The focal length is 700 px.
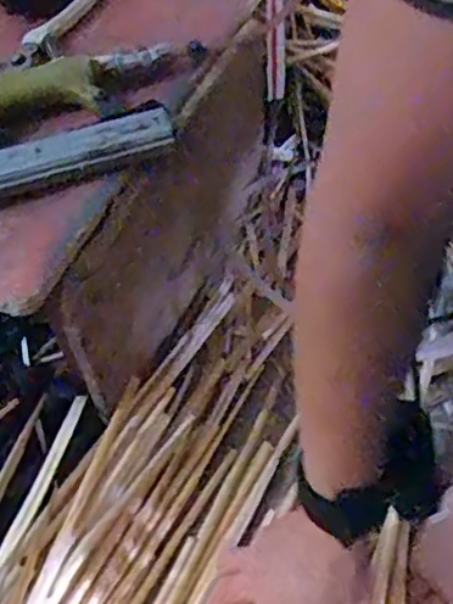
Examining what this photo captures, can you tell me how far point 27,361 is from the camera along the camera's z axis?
62.8 cm

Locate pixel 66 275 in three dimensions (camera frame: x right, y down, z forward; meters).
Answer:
(-0.115, -0.019, 0.493)

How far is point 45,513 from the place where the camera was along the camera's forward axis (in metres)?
0.57

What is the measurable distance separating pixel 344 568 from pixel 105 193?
11.87 inches

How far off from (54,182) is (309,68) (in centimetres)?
39.8

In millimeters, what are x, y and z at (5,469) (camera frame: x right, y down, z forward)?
(-187, 141, 586)

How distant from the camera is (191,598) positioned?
1.902ft

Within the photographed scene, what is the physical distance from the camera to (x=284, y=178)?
2.736 ft

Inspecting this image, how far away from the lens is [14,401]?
61.1 centimetres

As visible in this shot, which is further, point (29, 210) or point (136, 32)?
point (136, 32)

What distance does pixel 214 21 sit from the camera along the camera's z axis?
646 mm

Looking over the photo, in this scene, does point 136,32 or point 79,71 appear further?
point 136,32

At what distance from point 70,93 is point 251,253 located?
326 millimetres

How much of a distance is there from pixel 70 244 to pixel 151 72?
182mm

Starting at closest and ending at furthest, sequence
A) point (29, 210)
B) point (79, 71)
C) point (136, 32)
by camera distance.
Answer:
point (29, 210), point (79, 71), point (136, 32)

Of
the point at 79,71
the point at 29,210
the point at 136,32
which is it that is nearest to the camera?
the point at 29,210

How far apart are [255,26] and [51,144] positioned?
0.843 feet

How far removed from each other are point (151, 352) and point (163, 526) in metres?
0.16

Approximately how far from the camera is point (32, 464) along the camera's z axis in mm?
593

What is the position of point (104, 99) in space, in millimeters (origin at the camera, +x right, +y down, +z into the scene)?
(-99, -163, 553)

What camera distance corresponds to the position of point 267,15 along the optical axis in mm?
683

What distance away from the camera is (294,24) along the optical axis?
2.478ft
